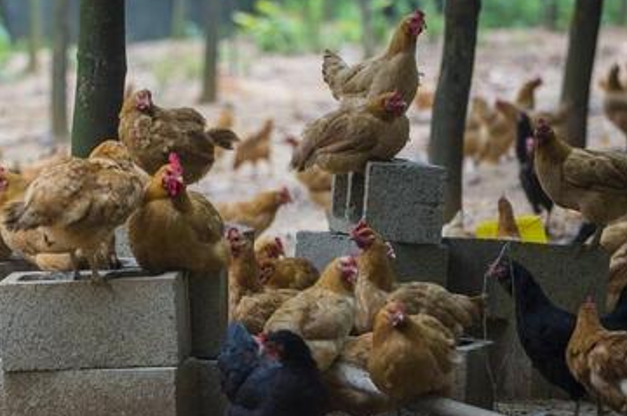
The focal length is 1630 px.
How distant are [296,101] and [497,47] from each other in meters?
5.91

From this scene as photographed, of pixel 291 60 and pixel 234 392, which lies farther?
pixel 291 60

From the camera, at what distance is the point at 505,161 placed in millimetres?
19900

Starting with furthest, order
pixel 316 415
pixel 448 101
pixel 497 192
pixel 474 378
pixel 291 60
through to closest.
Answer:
pixel 291 60
pixel 497 192
pixel 448 101
pixel 474 378
pixel 316 415

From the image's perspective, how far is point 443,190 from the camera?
31.4ft

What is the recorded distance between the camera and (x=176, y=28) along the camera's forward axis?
33.6 m

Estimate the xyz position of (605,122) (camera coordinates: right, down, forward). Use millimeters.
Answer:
(3908, -1143, 22147)

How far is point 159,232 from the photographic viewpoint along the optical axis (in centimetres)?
809

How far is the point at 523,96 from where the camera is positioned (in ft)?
67.3

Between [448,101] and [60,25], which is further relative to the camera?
[60,25]

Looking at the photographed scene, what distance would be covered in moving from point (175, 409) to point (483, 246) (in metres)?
2.64

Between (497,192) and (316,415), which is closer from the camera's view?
(316,415)

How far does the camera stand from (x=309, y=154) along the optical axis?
10.0m

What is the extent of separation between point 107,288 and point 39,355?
0.49 meters

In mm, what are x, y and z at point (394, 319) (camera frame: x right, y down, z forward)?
(400, 551, 8082)

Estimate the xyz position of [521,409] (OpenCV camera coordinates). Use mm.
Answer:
(1208, 1175, 9534)

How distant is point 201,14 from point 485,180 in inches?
1184

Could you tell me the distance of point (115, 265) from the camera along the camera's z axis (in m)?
8.47

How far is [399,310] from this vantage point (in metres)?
8.10

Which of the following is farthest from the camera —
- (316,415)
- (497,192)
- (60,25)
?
(60,25)

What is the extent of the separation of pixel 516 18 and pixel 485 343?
125ft

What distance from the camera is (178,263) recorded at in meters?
8.23

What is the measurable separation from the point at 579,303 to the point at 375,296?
5.66ft
